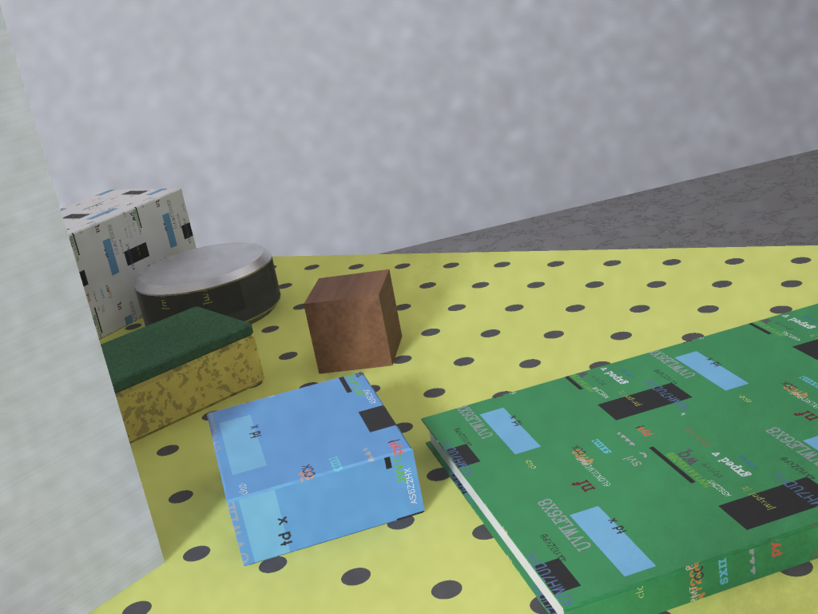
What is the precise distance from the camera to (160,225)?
697 millimetres

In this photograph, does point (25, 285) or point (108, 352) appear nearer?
point (25, 285)

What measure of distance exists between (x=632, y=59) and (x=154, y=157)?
1672 mm

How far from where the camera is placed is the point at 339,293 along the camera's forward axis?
1.774 ft

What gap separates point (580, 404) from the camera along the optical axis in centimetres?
43.7

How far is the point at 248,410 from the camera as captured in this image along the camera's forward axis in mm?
451

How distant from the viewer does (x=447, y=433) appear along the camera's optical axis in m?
0.433

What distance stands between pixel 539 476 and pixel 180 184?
3.256 metres

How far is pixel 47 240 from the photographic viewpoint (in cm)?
35.3

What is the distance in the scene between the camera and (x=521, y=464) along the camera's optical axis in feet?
1.309

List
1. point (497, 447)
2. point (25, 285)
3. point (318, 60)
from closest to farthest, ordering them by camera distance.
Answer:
point (25, 285), point (497, 447), point (318, 60)

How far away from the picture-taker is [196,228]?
3.566 meters

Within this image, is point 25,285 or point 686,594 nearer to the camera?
point 686,594

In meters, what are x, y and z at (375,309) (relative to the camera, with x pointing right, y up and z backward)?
(-0.017, -0.001, -0.532)

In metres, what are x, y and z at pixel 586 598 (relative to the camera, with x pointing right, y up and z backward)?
(0.053, -0.086, -0.317)

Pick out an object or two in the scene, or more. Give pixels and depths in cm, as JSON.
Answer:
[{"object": "box", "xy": [312, 467], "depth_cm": 39.3}, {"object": "sponge", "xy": [180, 368], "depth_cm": 51.9}]

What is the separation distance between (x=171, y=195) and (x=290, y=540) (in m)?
0.368

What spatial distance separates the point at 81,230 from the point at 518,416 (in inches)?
13.13
